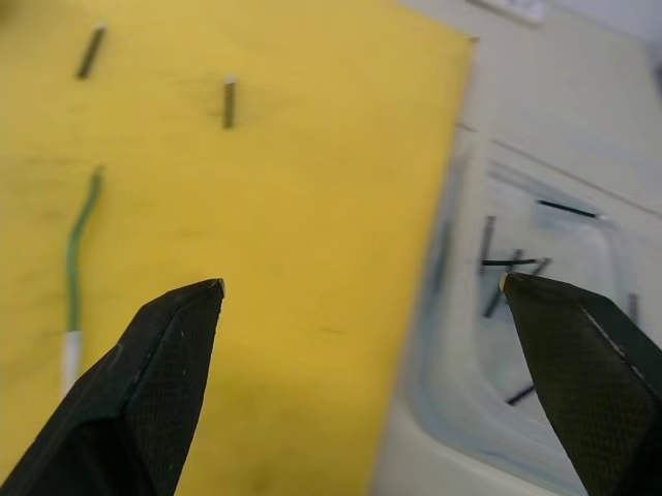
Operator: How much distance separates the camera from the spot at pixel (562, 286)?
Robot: 8.6 cm
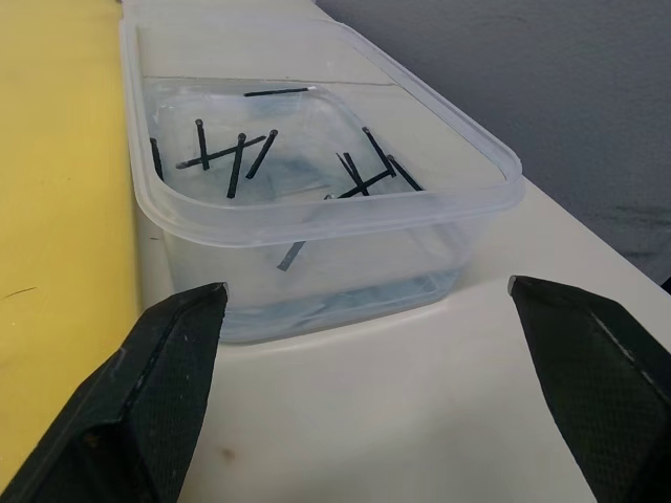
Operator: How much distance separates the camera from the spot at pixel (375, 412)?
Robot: 14.7 cm
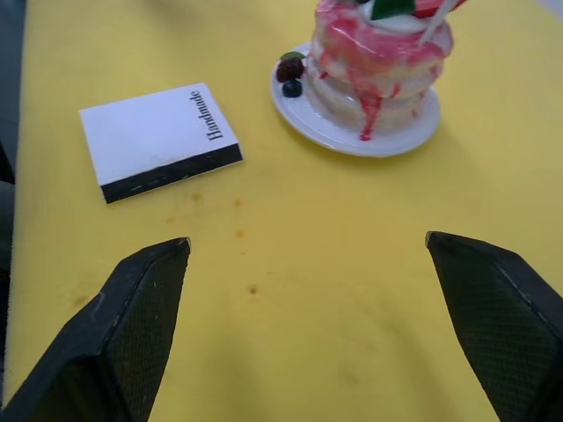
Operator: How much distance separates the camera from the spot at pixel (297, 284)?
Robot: 18.4 cm
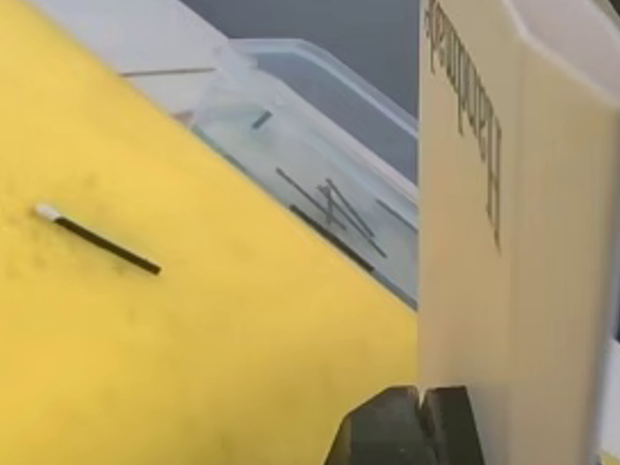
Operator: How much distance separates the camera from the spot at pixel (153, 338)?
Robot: 29.9 cm
